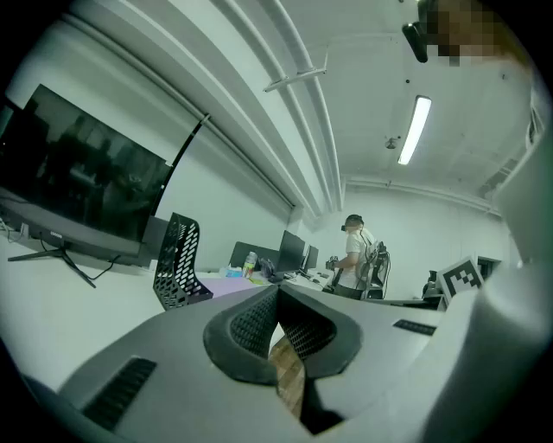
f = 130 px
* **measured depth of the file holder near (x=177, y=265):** 42 cm
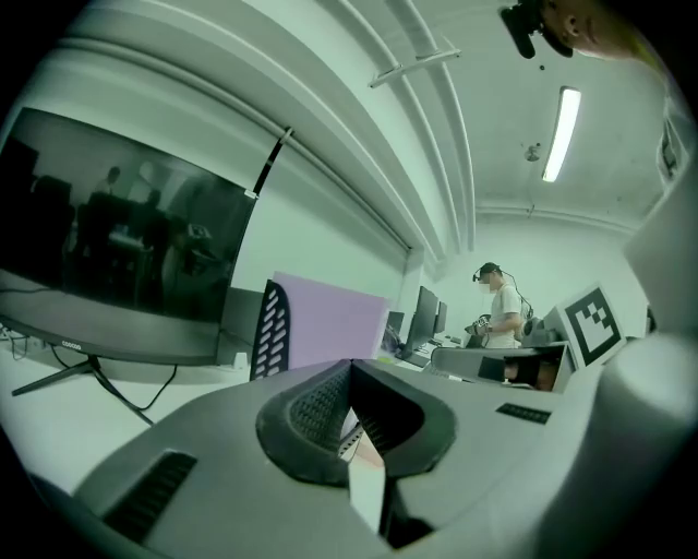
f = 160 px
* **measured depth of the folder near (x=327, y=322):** 23 cm
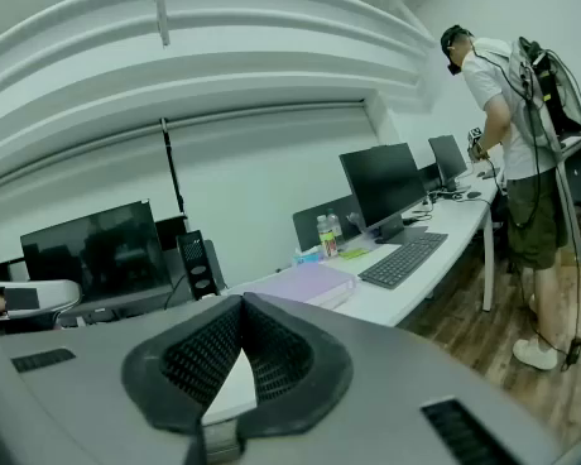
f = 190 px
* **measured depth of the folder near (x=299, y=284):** 56 cm
